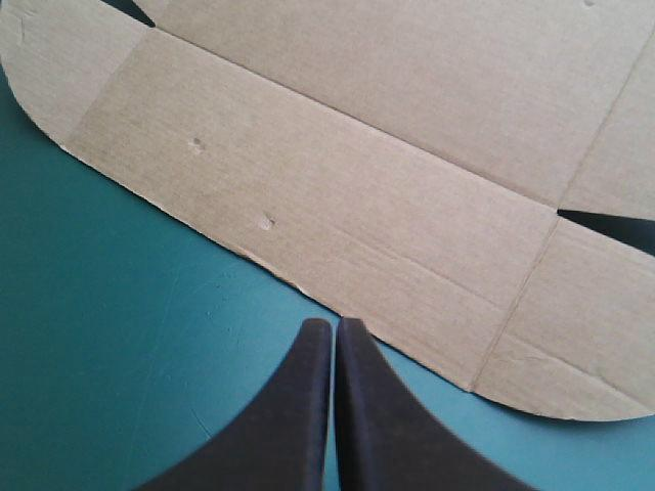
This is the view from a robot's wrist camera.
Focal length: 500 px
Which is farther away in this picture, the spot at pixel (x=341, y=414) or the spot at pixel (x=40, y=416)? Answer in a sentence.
The spot at pixel (x=40, y=416) is more distant.
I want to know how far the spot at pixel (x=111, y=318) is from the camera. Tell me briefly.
About 25.4cm.
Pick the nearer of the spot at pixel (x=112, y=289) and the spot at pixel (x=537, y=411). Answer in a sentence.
The nearer one is the spot at pixel (x=537, y=411).
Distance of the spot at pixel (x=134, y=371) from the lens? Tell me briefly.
Around 24.2cm.
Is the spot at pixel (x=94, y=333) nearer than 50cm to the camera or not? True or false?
true
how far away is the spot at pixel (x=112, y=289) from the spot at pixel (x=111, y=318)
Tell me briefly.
Somewhere around 1.5cm.
